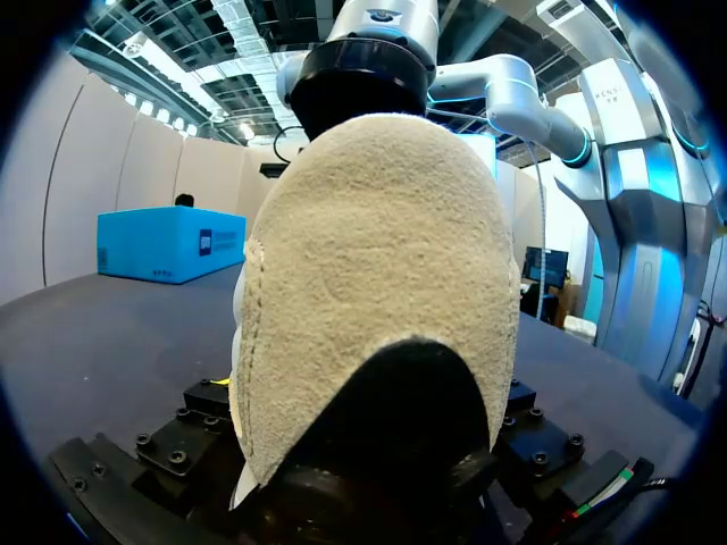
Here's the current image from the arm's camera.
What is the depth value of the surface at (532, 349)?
It's 0.221 metres away.
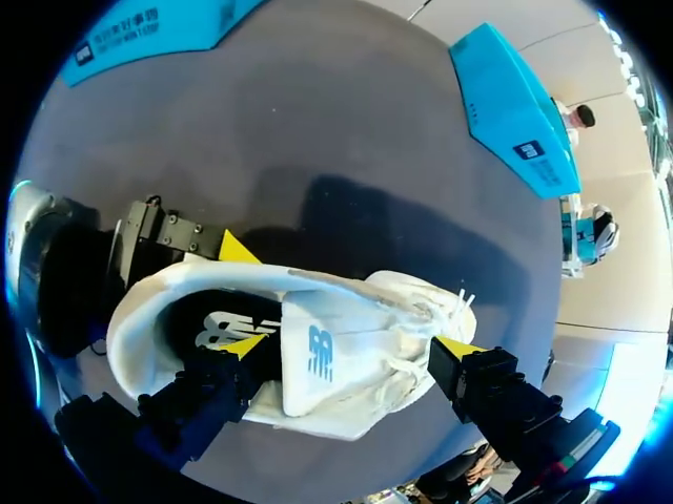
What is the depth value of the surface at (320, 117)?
It's 0.193 metres away.
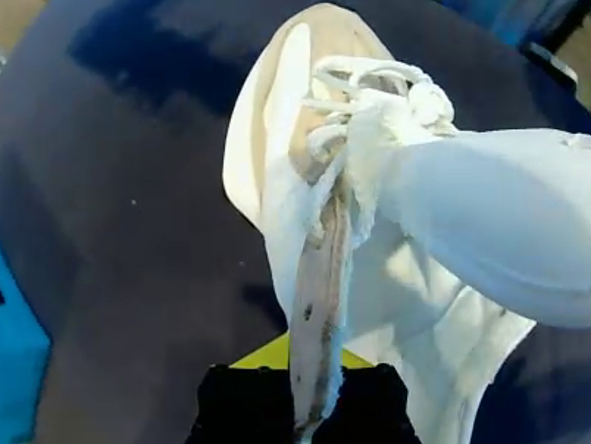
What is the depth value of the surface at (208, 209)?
It's 0.292 metres away.
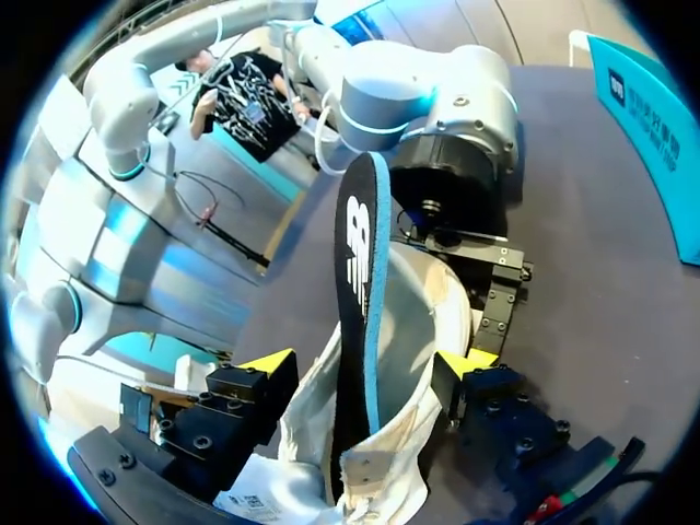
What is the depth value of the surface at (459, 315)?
It's 0.115 metres away.
